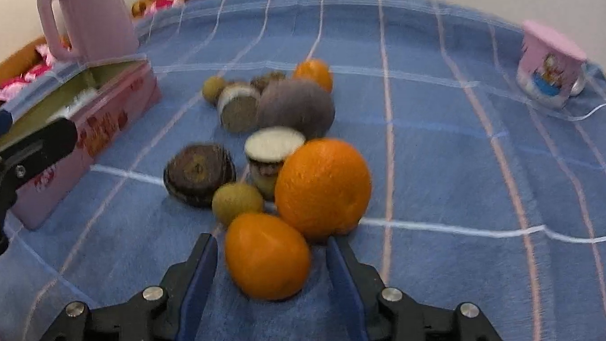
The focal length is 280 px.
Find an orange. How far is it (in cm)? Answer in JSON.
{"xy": [267, 256], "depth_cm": 9.9}
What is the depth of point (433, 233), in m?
0.12
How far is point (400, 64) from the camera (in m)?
0.27
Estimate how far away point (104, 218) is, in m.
0.16
